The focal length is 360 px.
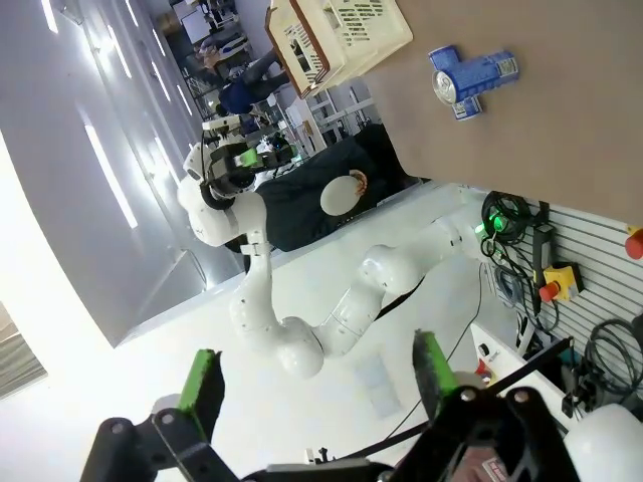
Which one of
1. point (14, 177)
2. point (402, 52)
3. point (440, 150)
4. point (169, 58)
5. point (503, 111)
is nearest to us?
point (503, 111)

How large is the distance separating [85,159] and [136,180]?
986 millimetres

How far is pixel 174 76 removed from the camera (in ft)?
19.30

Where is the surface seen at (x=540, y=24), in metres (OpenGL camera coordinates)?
(0.282, 0.292, -0.338)

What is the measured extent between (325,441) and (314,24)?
6.145 ft

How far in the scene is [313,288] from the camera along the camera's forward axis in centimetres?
169.1

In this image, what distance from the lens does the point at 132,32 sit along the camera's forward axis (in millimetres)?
4961

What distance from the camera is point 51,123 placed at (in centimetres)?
221.0

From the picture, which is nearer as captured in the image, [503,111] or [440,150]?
[503,111]

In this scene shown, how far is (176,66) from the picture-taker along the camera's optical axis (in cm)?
606.2

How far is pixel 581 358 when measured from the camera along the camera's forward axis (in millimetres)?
756

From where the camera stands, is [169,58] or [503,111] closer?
[503,111]

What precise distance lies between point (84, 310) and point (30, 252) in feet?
1.69

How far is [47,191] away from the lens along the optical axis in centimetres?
188.3

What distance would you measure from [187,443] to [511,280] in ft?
3.62

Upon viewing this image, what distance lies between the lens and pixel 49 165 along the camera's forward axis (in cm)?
200.3

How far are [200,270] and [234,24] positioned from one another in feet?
16.45

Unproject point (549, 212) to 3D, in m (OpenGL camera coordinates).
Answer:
(0.530, 0.090, -0.721)

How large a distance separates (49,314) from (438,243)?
7.084 feet

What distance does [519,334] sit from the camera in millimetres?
1058

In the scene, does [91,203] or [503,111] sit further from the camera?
[91,203]

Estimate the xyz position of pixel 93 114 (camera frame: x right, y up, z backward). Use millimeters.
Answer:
(-2442, 1460, -3140)

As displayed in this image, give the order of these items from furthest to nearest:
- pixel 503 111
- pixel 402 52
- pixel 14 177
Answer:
pixel 14 177 > pixel 402 52 > pixel 503 111
